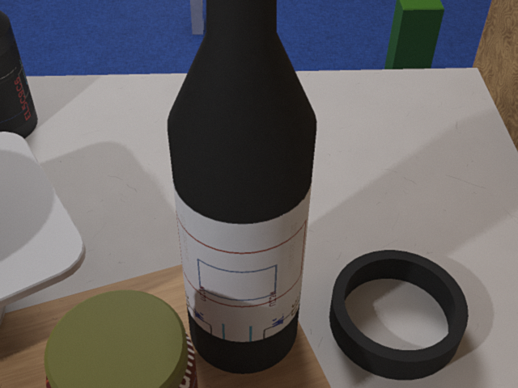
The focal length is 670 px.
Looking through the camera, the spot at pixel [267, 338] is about 41.9 cm away.
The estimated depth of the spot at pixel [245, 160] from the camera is 30.9 cm.
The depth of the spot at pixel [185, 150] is 31.8 cm.
